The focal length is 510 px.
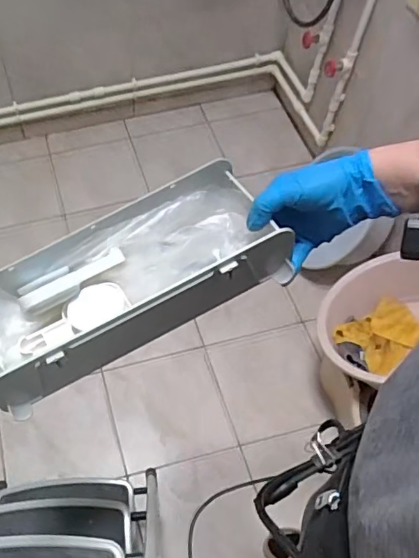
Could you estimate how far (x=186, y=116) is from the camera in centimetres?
182.0

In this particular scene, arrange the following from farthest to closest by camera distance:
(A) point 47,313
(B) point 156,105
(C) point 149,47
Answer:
(B) point 156,105
(C) point 149,47
(A) point 47,313

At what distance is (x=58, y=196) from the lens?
1.751 metres

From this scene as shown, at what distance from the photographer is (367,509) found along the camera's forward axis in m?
0.278

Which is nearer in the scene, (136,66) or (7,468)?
(7,468)

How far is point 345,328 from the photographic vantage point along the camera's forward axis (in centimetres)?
126.6

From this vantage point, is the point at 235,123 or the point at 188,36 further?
the point at 235,123

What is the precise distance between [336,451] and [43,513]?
2.078ft

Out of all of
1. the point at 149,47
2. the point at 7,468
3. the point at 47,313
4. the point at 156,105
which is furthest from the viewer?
the point at 156,105

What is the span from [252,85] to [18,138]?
0.812 meters

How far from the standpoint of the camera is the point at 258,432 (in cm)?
135.3

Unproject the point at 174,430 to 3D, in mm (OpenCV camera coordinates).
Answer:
(-95, 405, 1327)

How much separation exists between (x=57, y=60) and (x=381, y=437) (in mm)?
1507

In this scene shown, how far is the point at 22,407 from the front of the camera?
455mm

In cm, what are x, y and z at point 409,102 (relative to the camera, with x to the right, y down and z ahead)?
(50.8, -45.1, 147.4)

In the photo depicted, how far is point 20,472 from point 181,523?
409 mm

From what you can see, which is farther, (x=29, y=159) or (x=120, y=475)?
(x=29, y=159)

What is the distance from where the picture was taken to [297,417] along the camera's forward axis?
4.528 ft

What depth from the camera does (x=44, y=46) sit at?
146.8 centimetres

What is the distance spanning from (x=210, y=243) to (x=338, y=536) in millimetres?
296

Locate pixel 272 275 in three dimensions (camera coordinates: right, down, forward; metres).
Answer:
(0.060, -0.002, 0.532)

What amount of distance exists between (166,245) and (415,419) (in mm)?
294

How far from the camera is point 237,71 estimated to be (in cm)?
178.6
